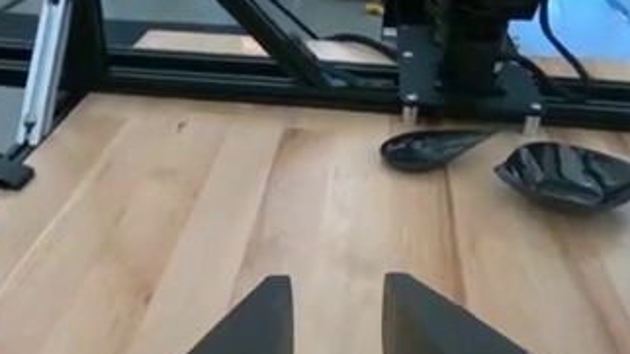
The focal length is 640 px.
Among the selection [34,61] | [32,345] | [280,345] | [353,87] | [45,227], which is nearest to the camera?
[280,345]

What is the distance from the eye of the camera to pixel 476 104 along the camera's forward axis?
0.56m

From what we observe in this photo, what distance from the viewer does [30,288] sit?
0.37 metres

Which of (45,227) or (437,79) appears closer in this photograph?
(45,227)

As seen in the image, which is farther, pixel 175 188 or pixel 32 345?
pixel 175 188

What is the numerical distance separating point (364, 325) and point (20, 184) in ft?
0.91

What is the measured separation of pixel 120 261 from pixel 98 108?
233mm

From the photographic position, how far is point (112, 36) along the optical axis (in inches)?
28.65

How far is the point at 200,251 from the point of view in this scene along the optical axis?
407mm

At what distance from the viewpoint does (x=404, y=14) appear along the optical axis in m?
0.90

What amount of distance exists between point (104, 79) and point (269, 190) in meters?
0.23

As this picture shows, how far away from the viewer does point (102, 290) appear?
0.37m

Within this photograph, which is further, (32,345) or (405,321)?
(32,345)

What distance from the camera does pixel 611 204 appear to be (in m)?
0.45

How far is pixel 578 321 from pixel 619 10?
3.52 metres

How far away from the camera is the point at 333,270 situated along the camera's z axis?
396 mm

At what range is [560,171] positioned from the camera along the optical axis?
465 mm

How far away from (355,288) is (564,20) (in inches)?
130.37

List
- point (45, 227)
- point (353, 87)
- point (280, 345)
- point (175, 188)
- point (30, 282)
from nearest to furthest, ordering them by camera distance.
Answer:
point (280, 345) → point (30, 282) → point (45, 227) → point (175, 188) → point (353, 87)

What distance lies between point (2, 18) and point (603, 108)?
331.9cm

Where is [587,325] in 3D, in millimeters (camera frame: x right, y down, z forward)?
(154, 85, 366)

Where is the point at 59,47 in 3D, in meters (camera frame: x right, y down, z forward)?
(-0.222, -0.112, 0.543)

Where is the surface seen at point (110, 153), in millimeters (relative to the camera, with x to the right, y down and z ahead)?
(-167, -19, 510)
